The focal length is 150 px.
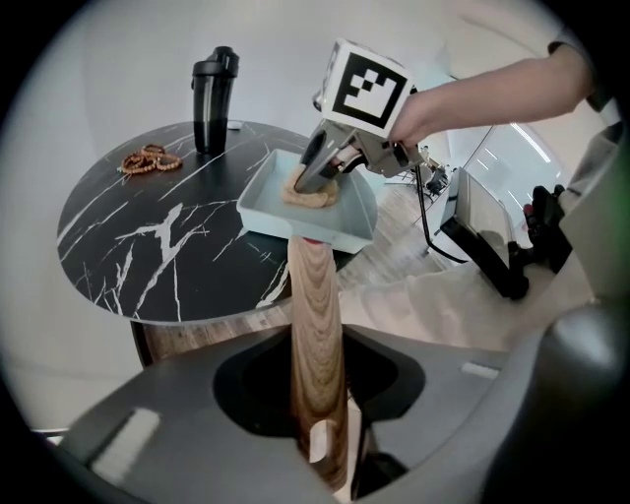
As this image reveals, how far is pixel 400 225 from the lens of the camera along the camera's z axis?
1.69 m

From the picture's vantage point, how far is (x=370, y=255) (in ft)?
3.95

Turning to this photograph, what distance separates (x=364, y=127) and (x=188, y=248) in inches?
8.09

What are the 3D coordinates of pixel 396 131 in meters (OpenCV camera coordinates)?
(0.083, -0.123, 0.116)

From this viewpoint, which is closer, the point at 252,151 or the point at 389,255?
the point at 252,151

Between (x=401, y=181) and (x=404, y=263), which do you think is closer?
(x=404, y=263)

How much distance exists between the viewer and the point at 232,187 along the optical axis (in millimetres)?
203

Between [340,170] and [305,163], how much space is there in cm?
6.3

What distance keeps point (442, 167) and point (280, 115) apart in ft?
11.13

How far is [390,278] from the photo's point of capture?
1.13 meters

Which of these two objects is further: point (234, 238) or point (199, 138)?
point (199, 138)

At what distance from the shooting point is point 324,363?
7.7cm

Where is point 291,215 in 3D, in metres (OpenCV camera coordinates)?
(-0.033, -0.052, 0.205)

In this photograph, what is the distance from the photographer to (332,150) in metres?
0.14

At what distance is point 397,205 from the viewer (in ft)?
6.75

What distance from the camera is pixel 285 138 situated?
445 mm

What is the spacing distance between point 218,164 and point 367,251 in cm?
118.9
